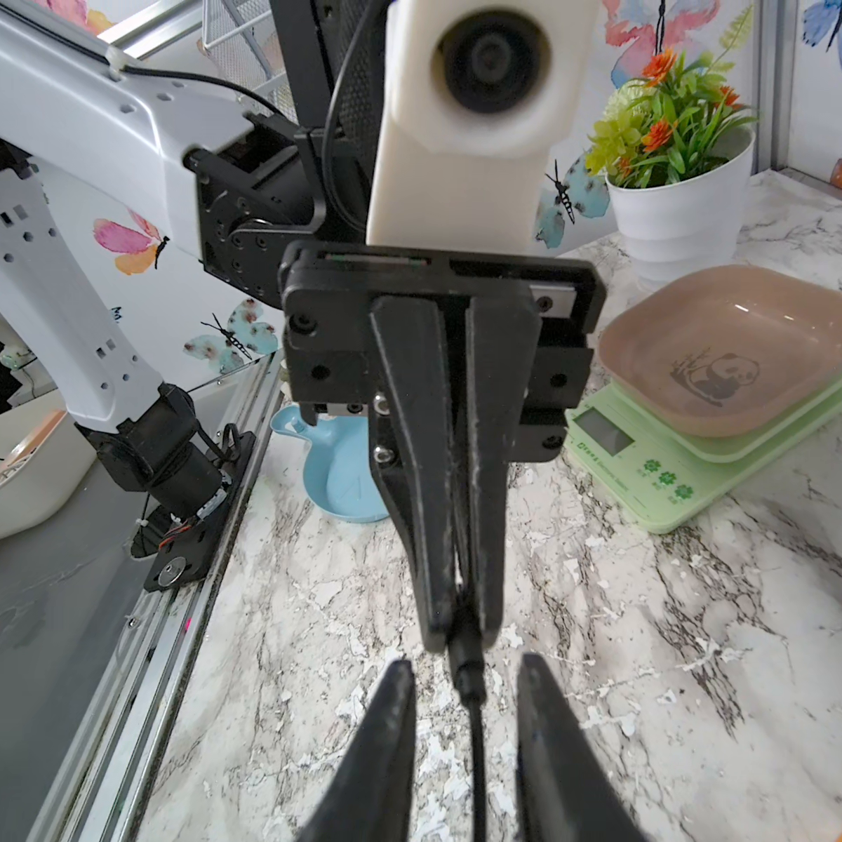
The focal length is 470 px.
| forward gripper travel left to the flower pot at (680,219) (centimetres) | 39 |
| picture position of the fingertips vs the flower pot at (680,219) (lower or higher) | lower |
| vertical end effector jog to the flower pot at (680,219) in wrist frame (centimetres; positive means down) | -5 |
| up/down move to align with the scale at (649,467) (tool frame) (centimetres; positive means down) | +9 |
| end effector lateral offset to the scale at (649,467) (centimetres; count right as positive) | +14 |
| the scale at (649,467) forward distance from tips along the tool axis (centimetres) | 22 |
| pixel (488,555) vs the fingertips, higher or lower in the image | higher |
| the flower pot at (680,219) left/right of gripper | right |
